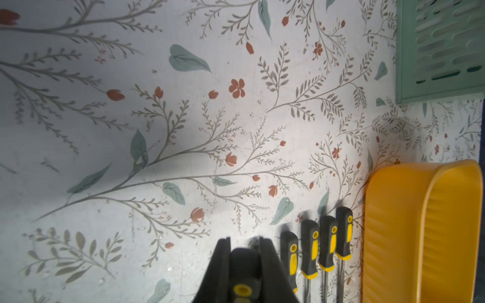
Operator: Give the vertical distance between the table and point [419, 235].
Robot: approx. 6.1 centimeters
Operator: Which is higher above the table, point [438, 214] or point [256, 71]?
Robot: point [438, 214]
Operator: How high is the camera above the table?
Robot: approx. 14.2 centimeters
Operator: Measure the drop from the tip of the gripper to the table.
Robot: approx. 5.8 centimeters
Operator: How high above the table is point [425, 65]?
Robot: approx. 2.9 centimeters
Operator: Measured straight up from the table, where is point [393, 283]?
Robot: approx. 4.0 centimeters
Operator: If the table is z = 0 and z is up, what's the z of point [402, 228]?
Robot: approx. 4.6 centimeters
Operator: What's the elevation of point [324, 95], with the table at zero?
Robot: approx. 0.0 centimeters
